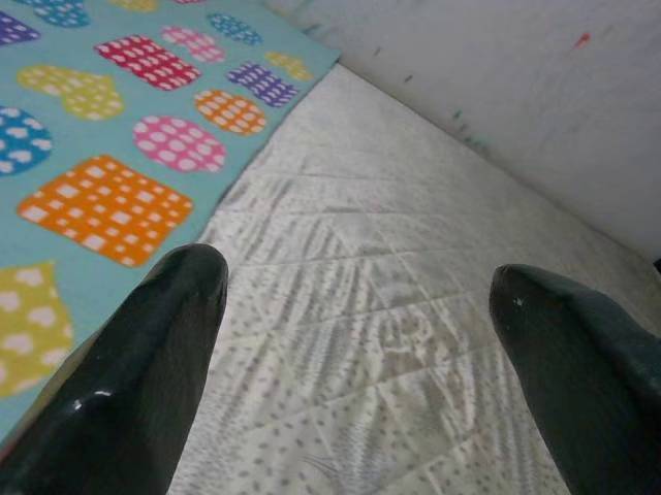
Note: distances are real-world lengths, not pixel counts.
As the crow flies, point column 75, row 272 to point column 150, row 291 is 38 centimetres.
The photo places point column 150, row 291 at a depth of 7 centimetres.
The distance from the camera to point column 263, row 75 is 88 centimetres.
